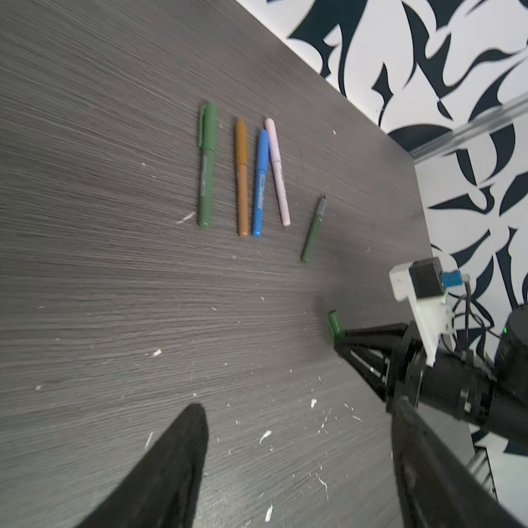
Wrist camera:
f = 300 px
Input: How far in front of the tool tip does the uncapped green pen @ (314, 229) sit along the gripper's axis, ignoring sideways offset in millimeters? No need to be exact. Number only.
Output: 333
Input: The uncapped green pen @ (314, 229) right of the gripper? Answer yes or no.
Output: Yes
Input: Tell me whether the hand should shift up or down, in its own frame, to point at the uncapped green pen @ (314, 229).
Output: down
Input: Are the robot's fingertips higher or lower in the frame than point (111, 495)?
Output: Higher
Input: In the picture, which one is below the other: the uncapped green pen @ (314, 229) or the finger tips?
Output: The finger tips
